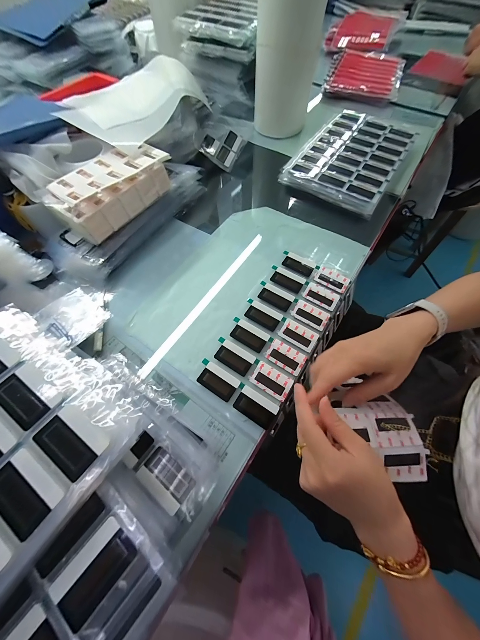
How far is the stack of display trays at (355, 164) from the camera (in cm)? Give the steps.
Edge pixels: (283, 166), (377, 205)
True span ≈ 23.5 cm
Span in pixels = √((377 - 283)² + (205 - 166)²) = 102 px
Focal length ≈ 230 px
Distance from the camera = focal length × true span / span in pixels = 230 × 23.5 / 102 = 53.0 cm
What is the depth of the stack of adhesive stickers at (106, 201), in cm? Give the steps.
Edge pixels: (65, 223), (162, 150)
True span ≈ 21.2 cm
Span in pixels = √((162 - 65)² + (223 - 150)²) = 121 px
Distance from the camera = focal length × true span / span in pixels = 230 × 21.2 / 121 = 40.3 cm
